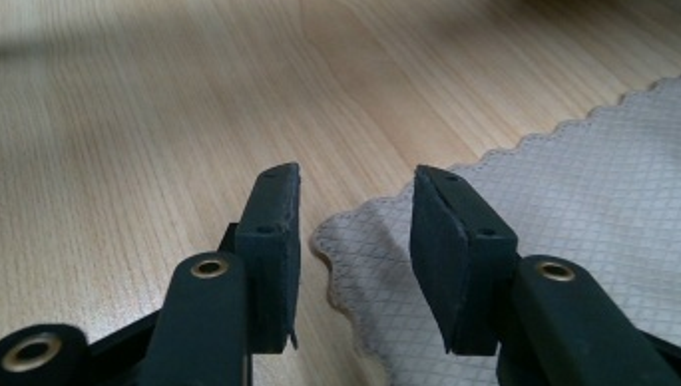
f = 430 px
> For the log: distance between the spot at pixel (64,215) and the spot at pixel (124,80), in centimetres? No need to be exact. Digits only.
5
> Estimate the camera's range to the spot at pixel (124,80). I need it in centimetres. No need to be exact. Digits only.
15
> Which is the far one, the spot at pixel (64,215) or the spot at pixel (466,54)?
spot at pixel (466,54)
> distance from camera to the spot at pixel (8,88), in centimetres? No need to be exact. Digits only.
15
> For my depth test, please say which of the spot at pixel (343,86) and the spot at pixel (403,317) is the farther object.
spot at pixel (343,86)
